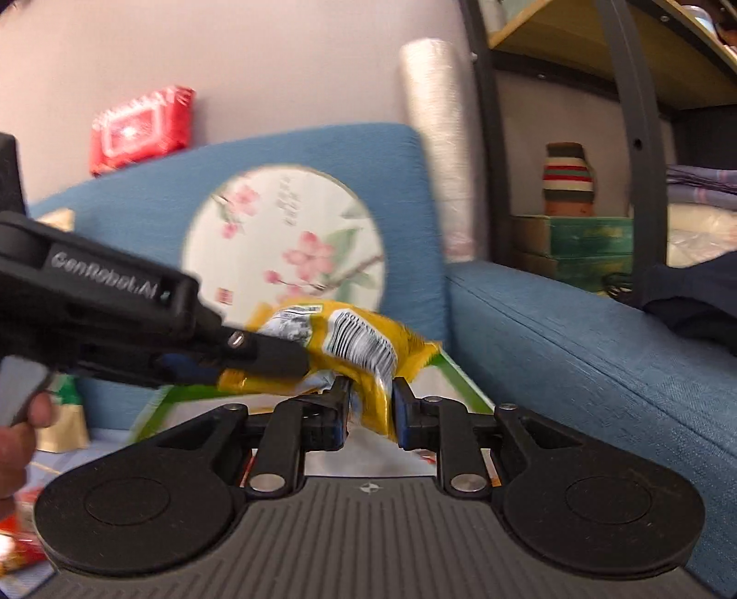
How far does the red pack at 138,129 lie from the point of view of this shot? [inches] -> Roughly 13.1 in.
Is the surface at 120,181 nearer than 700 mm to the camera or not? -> Yes.
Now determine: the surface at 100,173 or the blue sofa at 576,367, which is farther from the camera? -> The surface at 100,173.
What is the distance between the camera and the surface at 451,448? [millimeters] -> Roughly 70 mm.
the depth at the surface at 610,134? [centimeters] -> Roughly 46.1 cm.
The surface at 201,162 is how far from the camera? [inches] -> Roughly 13.6 in.
